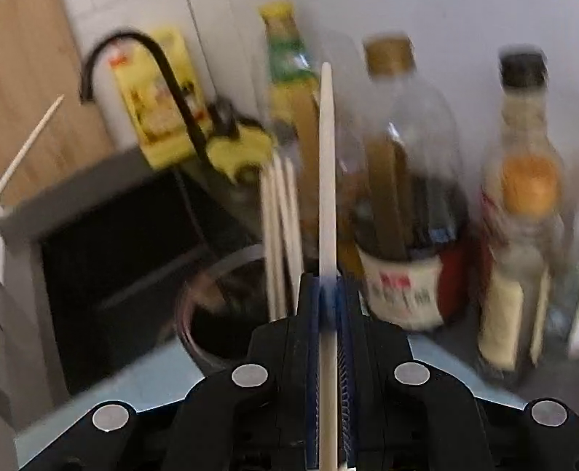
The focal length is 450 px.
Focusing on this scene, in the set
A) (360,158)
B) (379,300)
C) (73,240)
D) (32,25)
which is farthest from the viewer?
(73,240)

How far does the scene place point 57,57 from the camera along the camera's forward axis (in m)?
0.669

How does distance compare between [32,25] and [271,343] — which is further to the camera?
[32,25]

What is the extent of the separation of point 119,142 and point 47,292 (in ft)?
1.125

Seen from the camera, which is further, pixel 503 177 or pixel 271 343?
pixel 503 177

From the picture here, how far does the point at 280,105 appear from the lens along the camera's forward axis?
0.505 m

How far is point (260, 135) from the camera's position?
71.1cm

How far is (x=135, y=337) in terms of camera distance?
76.2cm

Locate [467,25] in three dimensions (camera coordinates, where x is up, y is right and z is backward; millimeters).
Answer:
(164, 141, -309)

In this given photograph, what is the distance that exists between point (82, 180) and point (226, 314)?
61.6 centimetres

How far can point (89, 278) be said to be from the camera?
81.0 cm

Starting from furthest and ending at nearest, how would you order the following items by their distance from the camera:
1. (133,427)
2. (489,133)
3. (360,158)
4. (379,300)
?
1. (379,300)
2. (489,133)
3. (360,158)
4. (133,427)

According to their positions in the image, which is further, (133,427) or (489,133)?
(489,133)

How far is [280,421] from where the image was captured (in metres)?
0.078

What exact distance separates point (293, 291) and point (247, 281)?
0.034m

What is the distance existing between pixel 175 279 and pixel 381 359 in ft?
2.665

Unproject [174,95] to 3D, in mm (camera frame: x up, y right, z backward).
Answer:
(223, -191, -693)

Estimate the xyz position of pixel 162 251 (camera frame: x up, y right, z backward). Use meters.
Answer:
(-0.035, -0.251, -0.868)

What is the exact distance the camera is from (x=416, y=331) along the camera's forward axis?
15.62 inches

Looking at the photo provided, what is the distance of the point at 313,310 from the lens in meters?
0.109

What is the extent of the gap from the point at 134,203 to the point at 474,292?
0.624 metres

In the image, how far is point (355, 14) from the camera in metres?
0.415
